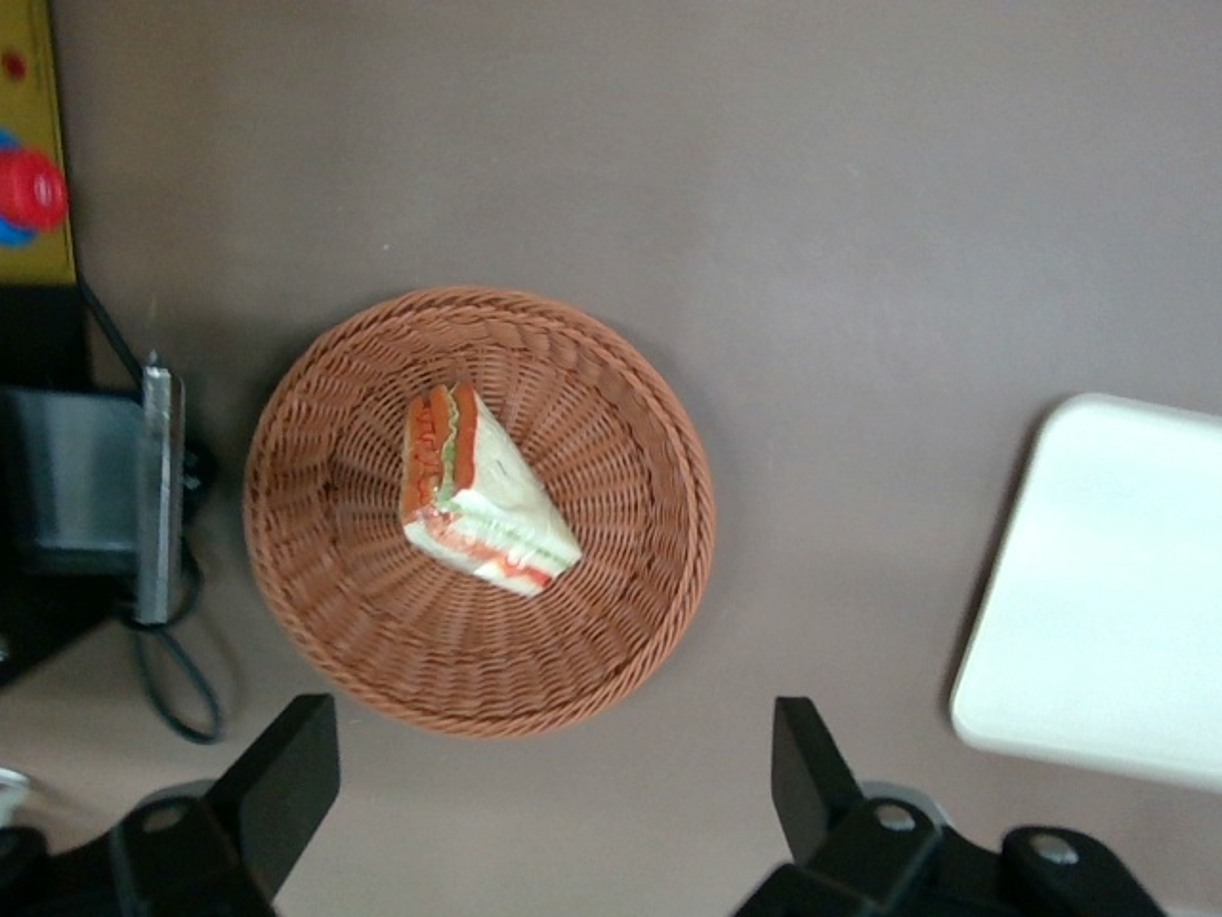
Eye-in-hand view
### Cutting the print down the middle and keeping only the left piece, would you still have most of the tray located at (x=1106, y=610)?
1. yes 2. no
2. no

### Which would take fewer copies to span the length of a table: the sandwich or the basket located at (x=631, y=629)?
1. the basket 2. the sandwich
1. the basket

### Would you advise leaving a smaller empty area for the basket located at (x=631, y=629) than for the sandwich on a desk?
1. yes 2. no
2. no

